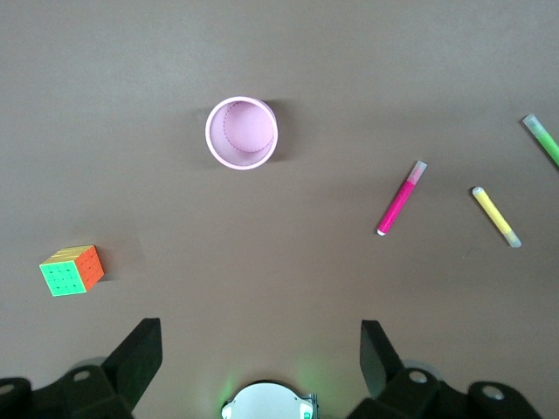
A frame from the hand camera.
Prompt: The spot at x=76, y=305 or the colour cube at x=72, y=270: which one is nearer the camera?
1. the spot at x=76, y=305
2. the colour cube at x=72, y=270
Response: 2. the colour cube at x=72, y=270

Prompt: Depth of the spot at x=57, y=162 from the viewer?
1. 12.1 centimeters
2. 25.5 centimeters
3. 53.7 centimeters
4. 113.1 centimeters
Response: 3. 53.7 centimeters

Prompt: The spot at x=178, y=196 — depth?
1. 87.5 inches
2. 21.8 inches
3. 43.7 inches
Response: 2. 21.8 inches

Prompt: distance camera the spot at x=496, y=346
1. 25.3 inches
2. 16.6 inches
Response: 1. 25.3 inches

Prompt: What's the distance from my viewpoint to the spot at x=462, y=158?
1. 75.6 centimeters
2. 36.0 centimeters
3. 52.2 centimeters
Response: 3. 52.2 centimeters

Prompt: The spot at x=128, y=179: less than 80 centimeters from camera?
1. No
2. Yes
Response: 2. Yes

